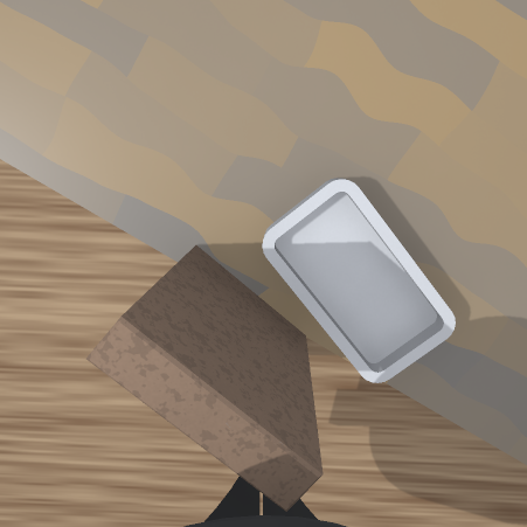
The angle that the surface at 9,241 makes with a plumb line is 90 deg.
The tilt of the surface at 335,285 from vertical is 90 deg.
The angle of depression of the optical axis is 77 deg.
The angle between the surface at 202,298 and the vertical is 0 deg.
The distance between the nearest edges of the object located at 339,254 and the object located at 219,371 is 0.4 inches.
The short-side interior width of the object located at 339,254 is 1.3 inches.
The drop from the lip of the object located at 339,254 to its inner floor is 0.3 inches.
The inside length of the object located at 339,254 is 2.5 inches.
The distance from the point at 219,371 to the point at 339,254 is 3.2 inches.
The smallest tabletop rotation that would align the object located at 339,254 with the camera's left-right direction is 51 deg.
